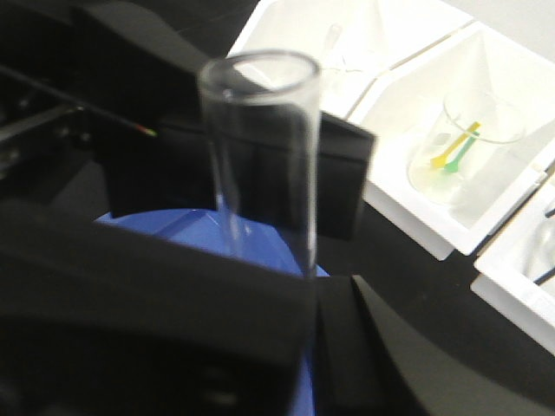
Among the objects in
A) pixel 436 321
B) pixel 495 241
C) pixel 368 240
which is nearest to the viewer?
pixel 495 241

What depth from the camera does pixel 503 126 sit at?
49.0 cm

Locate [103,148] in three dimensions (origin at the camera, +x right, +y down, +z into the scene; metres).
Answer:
(-0.050, -0.014, 0.124)

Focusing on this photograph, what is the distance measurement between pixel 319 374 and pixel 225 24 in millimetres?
619

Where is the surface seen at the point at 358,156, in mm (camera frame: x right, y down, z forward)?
(20, -10, 106)

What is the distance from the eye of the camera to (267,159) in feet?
0.297

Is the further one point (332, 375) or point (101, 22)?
point (101, 22)

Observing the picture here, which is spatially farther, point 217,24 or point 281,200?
point 217,24

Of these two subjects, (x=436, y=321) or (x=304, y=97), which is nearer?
(x=304, y=97)

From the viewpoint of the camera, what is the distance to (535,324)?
34.0cm

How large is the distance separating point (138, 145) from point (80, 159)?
2.1 centimetres

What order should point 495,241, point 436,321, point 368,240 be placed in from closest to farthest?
1. point 495,241
2. point 436,321
3. point 368,240

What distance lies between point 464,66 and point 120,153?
0.457m

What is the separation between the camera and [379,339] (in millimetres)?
81

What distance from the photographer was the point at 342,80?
0.519 meters

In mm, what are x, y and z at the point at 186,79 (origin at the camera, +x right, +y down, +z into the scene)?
(-21, -27, 99)

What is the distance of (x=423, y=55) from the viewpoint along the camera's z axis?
0.427m

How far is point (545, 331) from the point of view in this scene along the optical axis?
0.335m

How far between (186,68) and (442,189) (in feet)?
1.252

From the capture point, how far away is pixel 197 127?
11.2cm

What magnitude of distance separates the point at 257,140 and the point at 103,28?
0.160ft

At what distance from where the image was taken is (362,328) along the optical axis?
0.307 ft

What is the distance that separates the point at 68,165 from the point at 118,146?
0.049 ft
